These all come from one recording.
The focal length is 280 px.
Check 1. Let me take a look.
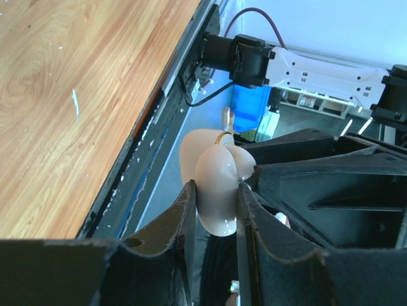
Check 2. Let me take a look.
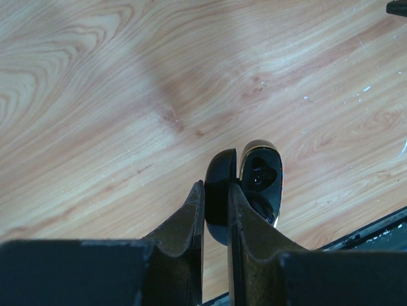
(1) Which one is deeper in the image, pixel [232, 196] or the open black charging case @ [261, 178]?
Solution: the open black charging case @ [261, 178]
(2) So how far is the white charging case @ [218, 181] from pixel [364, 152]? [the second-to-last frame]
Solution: 8.9 cm
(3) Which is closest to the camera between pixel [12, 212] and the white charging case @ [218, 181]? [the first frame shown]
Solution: the white charging case @ [218, 181]
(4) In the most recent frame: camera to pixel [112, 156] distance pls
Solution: 28.5 cm
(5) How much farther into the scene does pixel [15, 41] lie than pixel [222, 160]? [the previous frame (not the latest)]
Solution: 7.3 cm
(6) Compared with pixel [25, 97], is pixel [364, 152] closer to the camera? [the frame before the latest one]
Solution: yes
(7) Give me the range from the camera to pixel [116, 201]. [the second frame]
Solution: 31.2 cm
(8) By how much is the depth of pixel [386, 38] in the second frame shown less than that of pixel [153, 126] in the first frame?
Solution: 19.8 cm
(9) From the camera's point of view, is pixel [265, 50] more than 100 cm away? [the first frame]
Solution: no
